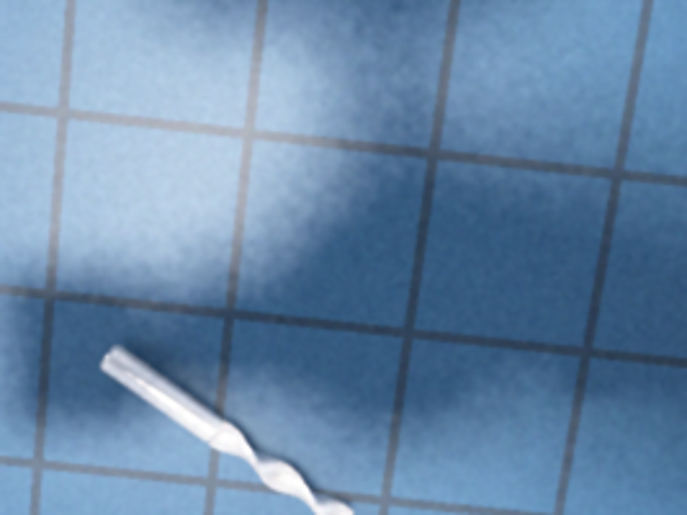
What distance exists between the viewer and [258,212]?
0.213 meters

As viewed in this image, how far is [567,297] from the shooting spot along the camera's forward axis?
0.727 feet

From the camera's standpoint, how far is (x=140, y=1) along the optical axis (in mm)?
203

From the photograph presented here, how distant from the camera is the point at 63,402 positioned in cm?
21.8

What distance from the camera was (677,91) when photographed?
8.46 inches

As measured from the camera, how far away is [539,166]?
0.708ft

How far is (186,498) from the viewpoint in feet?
0.736
